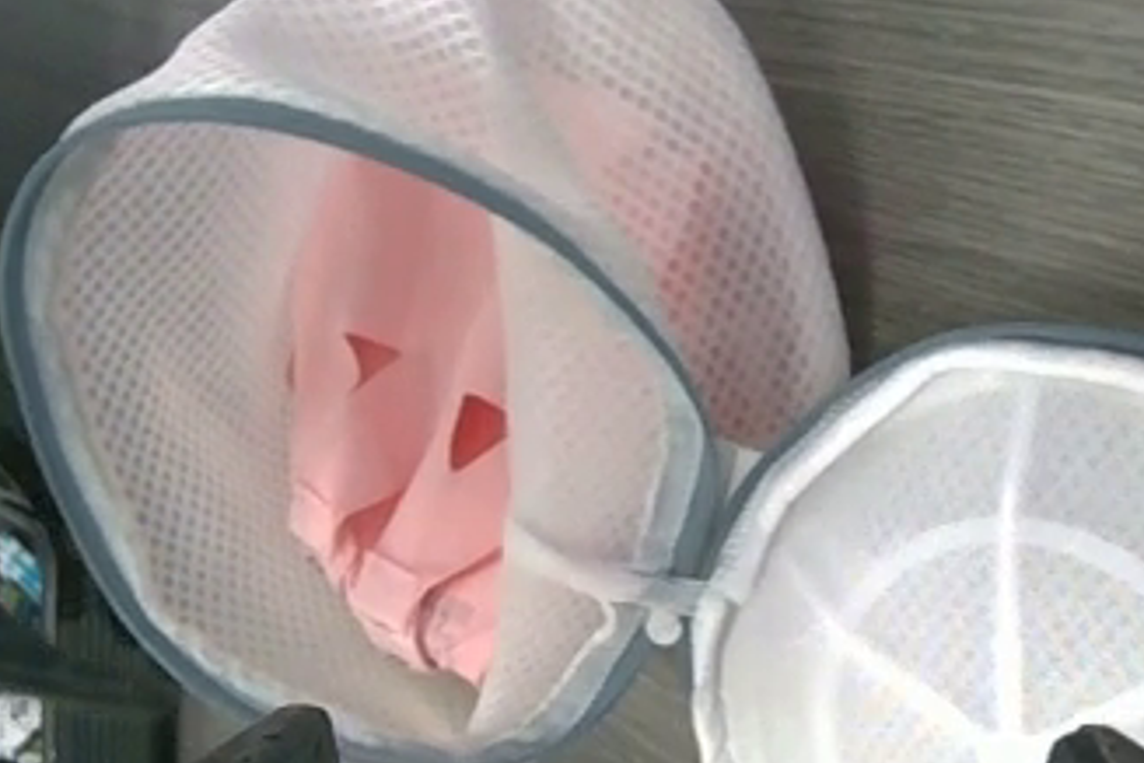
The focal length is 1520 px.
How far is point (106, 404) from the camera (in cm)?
35.6
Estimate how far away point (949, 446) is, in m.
0.29
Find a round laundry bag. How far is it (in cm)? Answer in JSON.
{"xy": [239, 316], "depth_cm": 37.4}
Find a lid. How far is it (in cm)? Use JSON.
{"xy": [1061, 544], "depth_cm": 27.3}
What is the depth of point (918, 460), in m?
0.29
